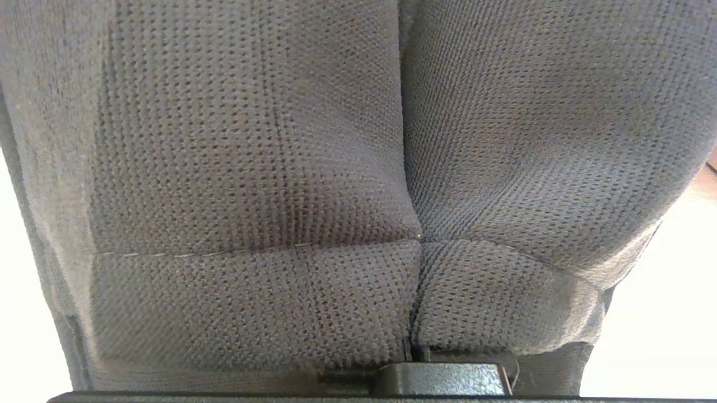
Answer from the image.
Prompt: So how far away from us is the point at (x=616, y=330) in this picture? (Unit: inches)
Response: 31.8

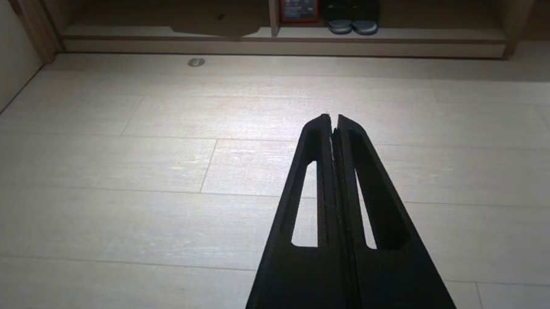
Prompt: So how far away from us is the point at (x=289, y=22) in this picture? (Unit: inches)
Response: 56.3

